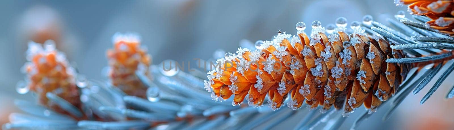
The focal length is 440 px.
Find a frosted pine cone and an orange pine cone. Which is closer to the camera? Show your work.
Frosted pine cone: at (51, 74), depth ≈ 22.0 cm
Orange pine cone: at (310, 72), depth ≈ 14.1 cm
Comparison: 14.1 < 22.0
Answer: orange pine cone
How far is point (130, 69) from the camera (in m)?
0.227
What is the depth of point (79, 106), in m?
0.233
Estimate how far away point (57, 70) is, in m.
0.221
